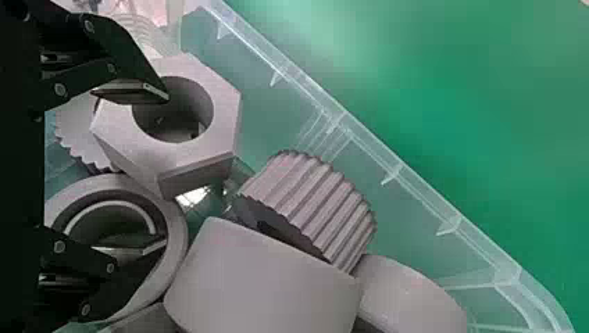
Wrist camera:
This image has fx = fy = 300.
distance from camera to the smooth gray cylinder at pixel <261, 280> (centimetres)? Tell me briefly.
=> The camera is 12.8 centimetres from the smooth gray cylinder at pixel <261, 280>.
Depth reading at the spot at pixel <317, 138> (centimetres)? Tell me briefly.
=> It's roughly 20.1 centimetres from the lens.
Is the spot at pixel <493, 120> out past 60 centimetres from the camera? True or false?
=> false
